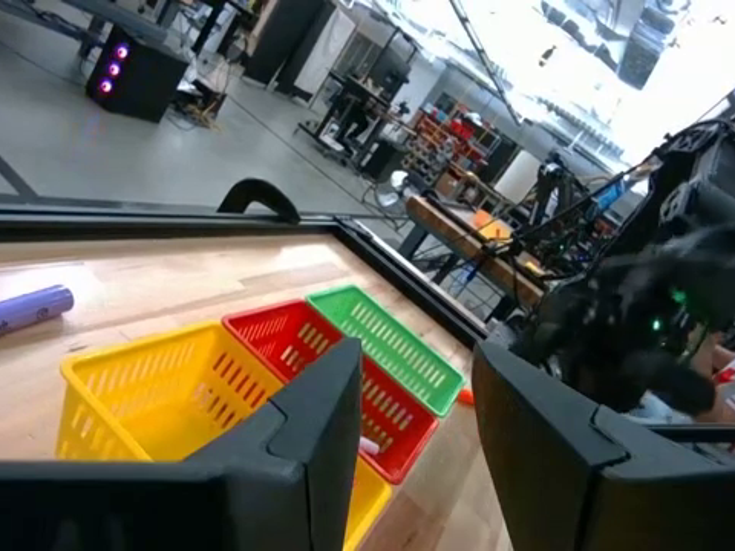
<question>Depth estimate for pixel (515, 207), please. Answer in feet. Round it. Answer in a sentence.</question>
<answer>Pixel (515, 207) is at a depth of 9 ft.</answer>
<question>Depth estimate for pixel (207, 77), please. Answer in feet. Round it. Answer in a sentence.</question>
<answer>Pixel (207, 77) is at a depth of 13 ft.</answer>
<question>Depth estimate for pixel (472, 187), please. Answer in feet. Round it. Answer in a sentence.</question>
<answer>Pixel (472, 187) is at a depth of 14 ft.</answer>
<question>Depth estimate for pixel (362, 25), please. Answer in feet. Round it. Answer in a sentence.</question>
<answer>Pixel (362, 25) is at a depth of 15 ft.</answer>
<question>Depth estimate for pixel (356, 127), please. Answer in feet. Round it. Answer in a sentence.</question>
<answer>Pixel (356, 127) is at a depth of 15 ft.</answer>
<question>Depth estimate for pixel (383, 190), please. Answer in feet. Round it. Answer in a sentence.</question>
<answer>Pixel (383, 190) is at a depth of 15 ft.</answer>
<question>dist pixel (472, 187) to pixel (362, 25) in feet? Round it. Answer in a sentence.</question>
<answer>As the crow flies, pixel (472, 187) to pixel (362, 25) is 6 ft.</answer>
<question>0.6 ft — is pixel (711, 325) closer than that to the camera? Reply YES or NO.</question>
<answer>NO.</answer>
